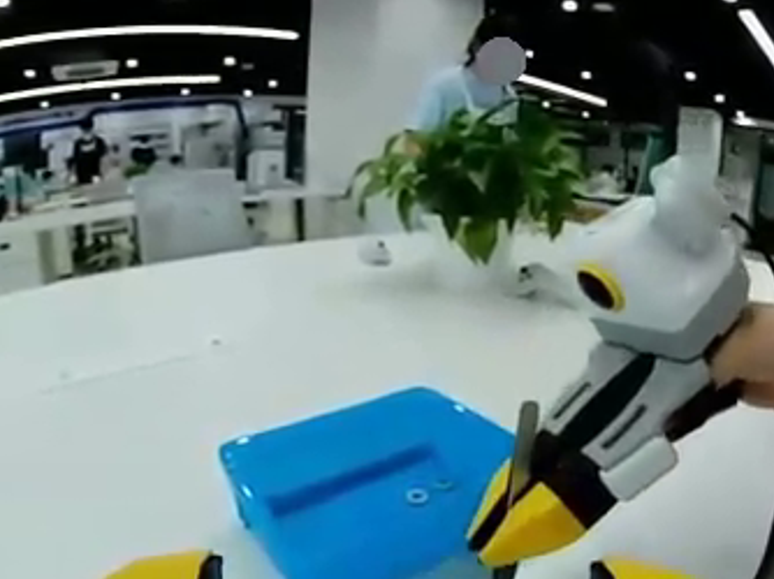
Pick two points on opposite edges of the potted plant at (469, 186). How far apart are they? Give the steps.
Physical size: about 32.0 cm
Endpoints: (398, 215), (571, 146)
Size in pixels = sqrt((571 - 398)^2 + (215 - 146)^2) = 186 px
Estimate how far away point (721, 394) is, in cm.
20.7
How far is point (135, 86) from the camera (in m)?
4.193
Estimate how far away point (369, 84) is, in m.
2.852
